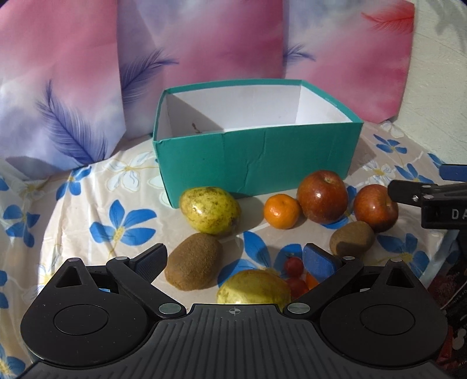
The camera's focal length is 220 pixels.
Of the two, the teal box and the flowered cloth at x=102, y=211, the one nearest the camera is the teal box.
The scene depth at the speckled yellow-green fruit at x=211, y=211 is 22.3 cm.
The estimated distance from the flowered cloth at x=102, y=211 to the teal box at x=248, y=137 is 24.0 cm.
The physical width of the speckled yellow-green fruit at x=211, y=211 comes out to 6.8 cm.
